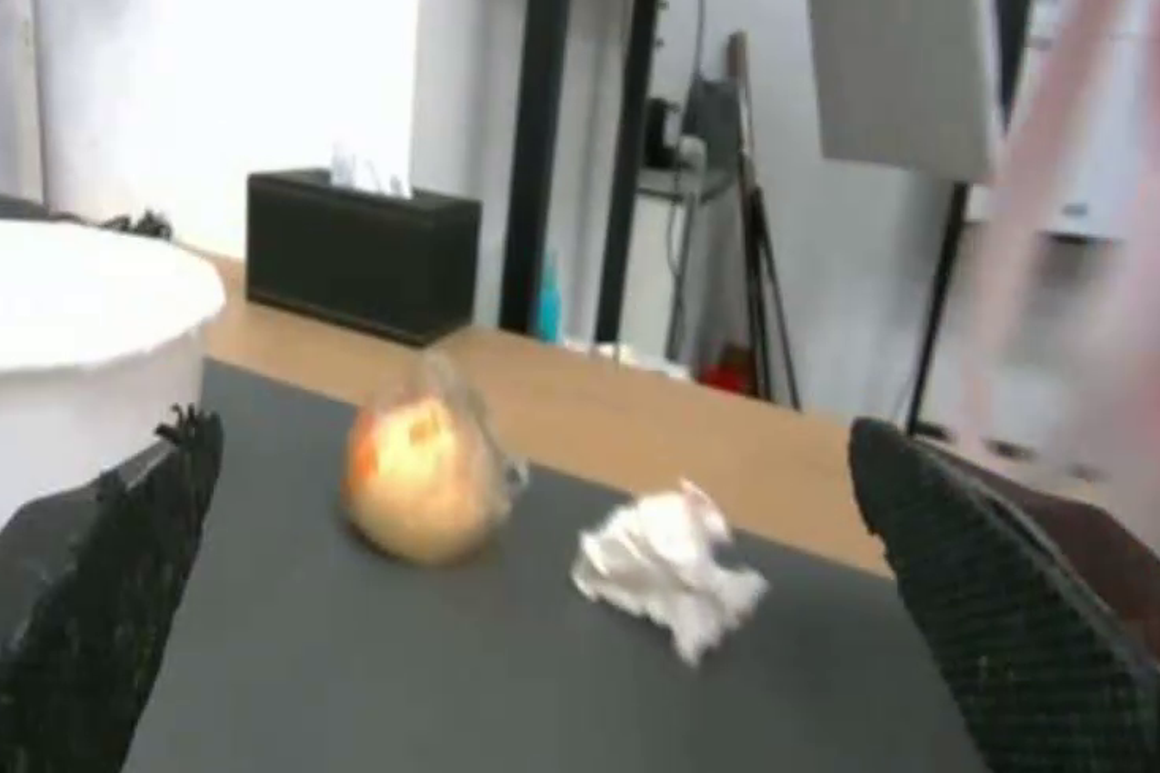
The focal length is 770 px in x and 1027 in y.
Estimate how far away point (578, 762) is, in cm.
30.1
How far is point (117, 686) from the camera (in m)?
0.10
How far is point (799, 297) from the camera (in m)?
2.74
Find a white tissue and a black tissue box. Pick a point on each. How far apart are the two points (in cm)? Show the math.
White tissue: pixel (651, 564), depth ≈ 37.1 cm
Black tissue box: pixel (377, 263), depth ≈ 73.5 cm
Gap in the image plane ≈ 24.6 cm
Depth gap = 73.5 - 37.1 = 36.4 cm
Distance = √(gap in the image plane² + depth gap²) = √(24.6² + 36.4²) = 43.9 cm
